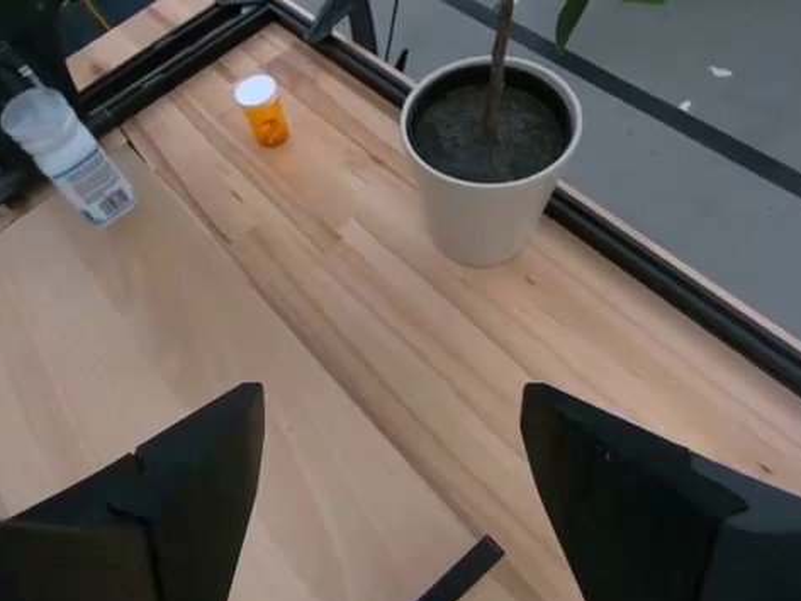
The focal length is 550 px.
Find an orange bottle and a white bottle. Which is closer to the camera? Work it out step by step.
Orange bottle: at (255, 92), depth ~ 57.1 cm
White bottle: at (39, 121), depth ~ 32.2 cm
Comparison: 32.2 < 57.1
Closer to the camera: white bottle
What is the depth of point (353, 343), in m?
0.497
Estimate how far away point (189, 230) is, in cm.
39.4
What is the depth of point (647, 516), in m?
0.070
